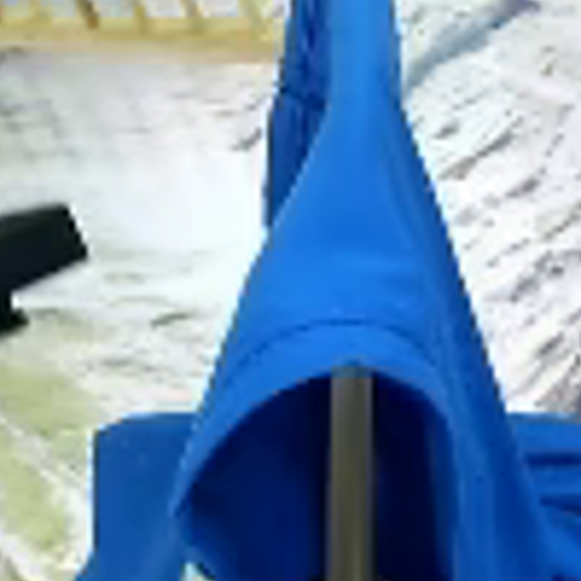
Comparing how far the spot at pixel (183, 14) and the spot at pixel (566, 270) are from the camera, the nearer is the spot at pixel (566, 270).
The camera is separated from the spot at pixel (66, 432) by six hundred ninety-seven millimetres.
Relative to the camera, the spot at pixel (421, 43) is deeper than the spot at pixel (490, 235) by one hundred fifty-five millimetres.
